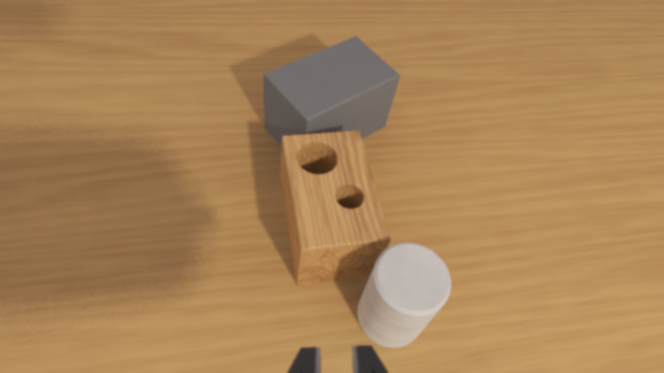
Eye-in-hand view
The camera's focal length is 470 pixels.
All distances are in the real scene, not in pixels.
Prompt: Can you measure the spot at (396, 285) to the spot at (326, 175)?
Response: about 2.7 inches

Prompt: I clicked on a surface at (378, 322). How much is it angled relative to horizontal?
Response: about 90°

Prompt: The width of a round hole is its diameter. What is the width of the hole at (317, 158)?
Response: about 0.9 inches

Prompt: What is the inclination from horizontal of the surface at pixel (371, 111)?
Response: about 90°

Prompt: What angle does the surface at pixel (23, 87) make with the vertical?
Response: about 90°

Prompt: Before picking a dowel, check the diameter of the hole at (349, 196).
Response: about 0.6 inches

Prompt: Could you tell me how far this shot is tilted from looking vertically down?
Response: about 35°

